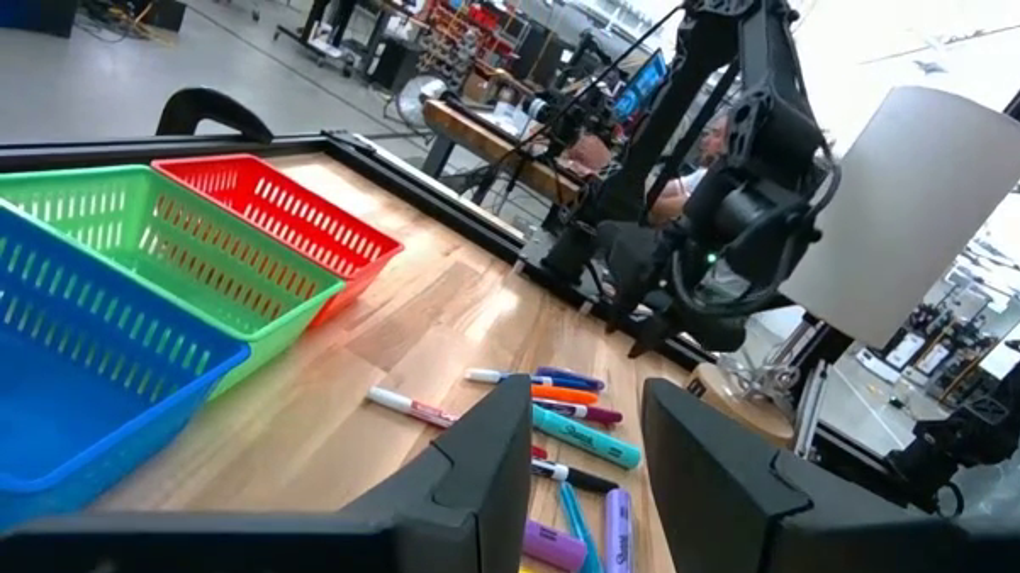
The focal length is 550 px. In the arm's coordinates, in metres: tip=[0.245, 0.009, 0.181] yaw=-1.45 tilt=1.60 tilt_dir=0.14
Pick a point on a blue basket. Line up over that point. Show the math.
Blue basket: at (114, 361)
Going straight down, the gripper lands: below the image
Error right in the image ≈ -0.165 m
Error up in the image ≈ 0.147 m
Image right, in the arm's axes = (cos(yaw), sin(yaw)) = (cos(-1.45), sin(-1.45)) = (0.121, -0.993)
Image up, in the arm's axes = (-sin(yaw), cos(yaw)) = (0.993, 0.121)
Move = error right * image right + error up * image up = -0.165 * (0.121, -0.993) + 0.147 * (0.993, 0.121) = (0.126, 0.182) m
Goal = tip + move = (0.245, 0.009) + (0.126, 0.182) = (0.371, 0.191) m
Length of the move = sqrt(0.126^2 + 0.182^2) = 0.221 m
Lined up already (within 0.02 m)? 0.221 >= 0.02, so no
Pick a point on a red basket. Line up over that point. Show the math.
Red basket: at (231, 178)
Going straight down, the gripper lands: below the image
Error right in the image ≈ -0.240 m
Error up in the image ≈ 0.356 m
Image right, in the arm's axes = (cos(yaw), sin(yaw)) = (cos(-1.45), sin(-1.45)) = (0.121, -0.993)
Image up, in the arm's axes = (-sin(yaw), cos(yaw)) = (0.993, 0.121)
Move = error right * image right + error up * image up = -0.240 * (0.121, -0.993) + 0.356 * (0.993, 0.121) = (0.324, 0.281) m
Goal = tip + move = (0.245, 0.009) + (0.324, 0.281) = (0.569, 0.290) m
Length of the move = sqrt(0.324^2 + 0.281^2) = 0.429 m
Lined up already (within 0.02 m)? 0.429 >= 0.02, so no
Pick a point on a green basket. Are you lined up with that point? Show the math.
Green basket: at (190, 251)
Going straight down, the gripper lands: below the image
Error right in the image ≈ -0.203 m
Error up in the image ≈ 0.259 m
Image right, in the arm's axes = (cos(yaw), sin(yaw)) = (cos(-1.45), sin(-1.45)) = (0.121, -0.993)
Image up, in the arm's axes = (-sin(yaw), cos(yaw)) = (0.993, 0.121)
Move = error right * image right + error up * image up = -0.203 * (0.121, -0.993) + 0.259 * (0.993, 0.121) = (0.233, 0.233) m
Goal = tip + move = (0.245, 0.009) + (0.233, 0.233) = (0.478, 0.242) m
Length of the move = sqrt(0.233^2 + 0.233^2) = 0.330 m
Lined up (within 0.02 m)? 0.330 >= 0.02, so no
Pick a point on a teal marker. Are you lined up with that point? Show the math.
Teal marker: at (560, 426)
Going straight down, the gripper lands: below the image
Error right in the image ≈ 0.090 m
Error up in the image ≈ 0.298 m
Image right, in the arm's axes = (cos(yaw), sin(yaw)) = (cos(-1.45), sin(-1.45)) = (0.121, -0.993)
Image up, in the arm's axes = (-sin(yaw), cos(yaw)) = (0.993, 0.121)
Move = error right * image right + error up * image up = 0.090 * (0.121, -0.993) + 0.298 * (0.993, 0.121) = (0.307, -0.053) m
Goal = tip + move = (0.245, 0.009) + (0.307, -0.053) = (0.552, -0.044) m
Length of the move = sqrt(0.307^2 + (-0.053)^2) = 0.312 m
Lined up (within 0.02 m)? 0.312 >= 0.02, so no
